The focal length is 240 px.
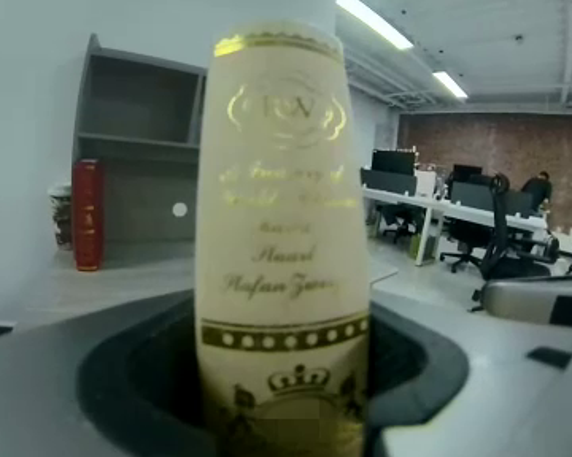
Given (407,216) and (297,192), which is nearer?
(297,192)

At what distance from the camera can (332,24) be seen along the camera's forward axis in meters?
0.869

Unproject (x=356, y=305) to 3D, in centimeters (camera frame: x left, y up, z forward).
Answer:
(-2.1, -2.3, 7.0)

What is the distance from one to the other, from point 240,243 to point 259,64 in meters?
0.053

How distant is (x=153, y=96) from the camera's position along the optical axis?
597 mm

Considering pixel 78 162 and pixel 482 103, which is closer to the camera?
pixel 78 162

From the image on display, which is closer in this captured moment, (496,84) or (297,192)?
(297,192)

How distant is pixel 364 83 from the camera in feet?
12.860

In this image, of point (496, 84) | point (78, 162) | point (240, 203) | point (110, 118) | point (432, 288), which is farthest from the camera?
point (496, 84)

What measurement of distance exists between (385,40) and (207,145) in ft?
11.659

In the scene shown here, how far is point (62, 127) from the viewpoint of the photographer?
19.17 inches

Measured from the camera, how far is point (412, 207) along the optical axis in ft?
9.869

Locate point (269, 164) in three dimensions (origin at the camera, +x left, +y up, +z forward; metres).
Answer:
(0.004, 0.017, 0.060)

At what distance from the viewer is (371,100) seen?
13.930 ft

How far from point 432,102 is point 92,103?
559.1cm

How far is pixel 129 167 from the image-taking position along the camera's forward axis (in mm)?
640

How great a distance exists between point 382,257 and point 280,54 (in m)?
2.789

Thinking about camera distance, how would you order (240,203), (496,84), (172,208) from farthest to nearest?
(496,84) > (172,208) > (240,203)

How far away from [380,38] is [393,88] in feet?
5.909

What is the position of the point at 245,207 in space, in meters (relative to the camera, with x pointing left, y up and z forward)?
(0.010, 0.005, 0.061)

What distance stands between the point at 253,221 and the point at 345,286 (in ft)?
0.104

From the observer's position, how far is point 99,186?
20.56 inches

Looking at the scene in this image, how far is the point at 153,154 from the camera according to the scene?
653 mm
